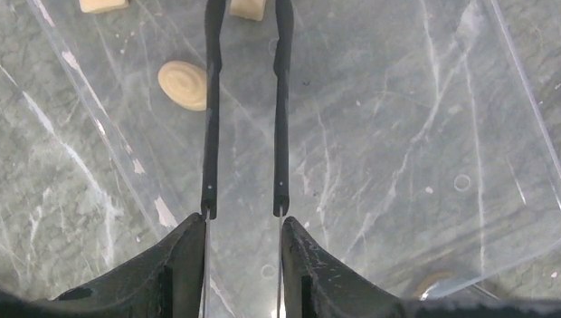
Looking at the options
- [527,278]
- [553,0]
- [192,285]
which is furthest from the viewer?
[527,278]

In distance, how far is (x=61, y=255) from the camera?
26.6 cm

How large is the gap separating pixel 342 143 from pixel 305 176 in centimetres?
3.2

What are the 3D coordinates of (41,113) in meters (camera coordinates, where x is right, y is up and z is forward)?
(-0.160, 0.030, 0.253)

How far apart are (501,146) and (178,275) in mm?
241

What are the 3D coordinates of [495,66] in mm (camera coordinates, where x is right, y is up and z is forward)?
(136, 58, 255)

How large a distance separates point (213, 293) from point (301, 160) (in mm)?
112

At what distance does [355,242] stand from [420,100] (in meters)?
0.103

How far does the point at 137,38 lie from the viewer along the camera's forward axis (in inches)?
9.77

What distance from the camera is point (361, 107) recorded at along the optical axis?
25.7 cm

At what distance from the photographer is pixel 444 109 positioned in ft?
0.847

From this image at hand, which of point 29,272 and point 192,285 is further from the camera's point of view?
point 29,272

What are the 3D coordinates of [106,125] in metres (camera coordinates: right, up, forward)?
(-0.116, 0.022, 0.255)

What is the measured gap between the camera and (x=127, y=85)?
25.2cm

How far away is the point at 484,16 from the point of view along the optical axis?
25.1 centimetres

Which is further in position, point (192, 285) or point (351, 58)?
point (351, 58)

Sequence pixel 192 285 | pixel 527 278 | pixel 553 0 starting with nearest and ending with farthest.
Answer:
1. pixel 192 285
2. pixel 553 0
3. pixel 527 278

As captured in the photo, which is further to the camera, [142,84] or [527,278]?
[527,278]

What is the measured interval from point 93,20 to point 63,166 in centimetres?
9.8

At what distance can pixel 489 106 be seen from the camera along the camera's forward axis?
25.8cm

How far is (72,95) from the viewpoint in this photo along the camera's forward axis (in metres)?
0.252

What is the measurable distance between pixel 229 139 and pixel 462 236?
171mm

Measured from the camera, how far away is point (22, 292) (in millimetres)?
269
